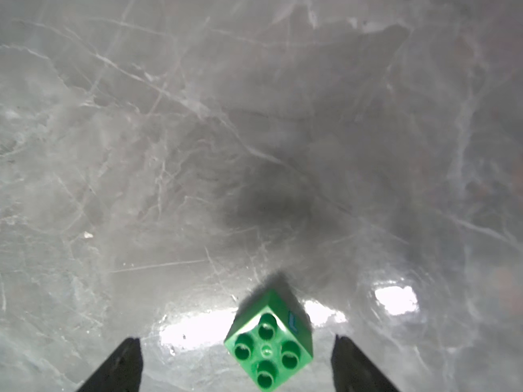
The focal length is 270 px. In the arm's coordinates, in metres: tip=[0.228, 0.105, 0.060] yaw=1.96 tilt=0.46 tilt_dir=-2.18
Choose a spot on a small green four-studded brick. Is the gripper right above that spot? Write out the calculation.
Small green four-studded brick: at (269, 341)
Where the gripper would land: (257, 289)
Gap right in the picture ≈ 0.009 m
Gap up in the picture ≈ -0.013 m
Picture right, in the arm's axes = (cos(yaw), sin(yaw)) = (cos(1.96), sin(1.96)) = (-0.379, 0.925)
Picture up, in the arm's axes = (-sin(yaw), cos(yaw)) = (-0.925, -0.379)
Move = gap right × picture right + gap up × picture up = 0.009 × (-0.379, 0.925) + (-0.013) × (-0.925, -0.379) = (0.009, 0.013) m
Goal = tip + move = (0.228, 0.105) + (0.009, 0.013) = (0.237, 0.118) m
Distance to move = √(0.009² + 0.013²) = 0.016 m
Lined up (within 0.02 m)? 0.016 < 0.02, so yes
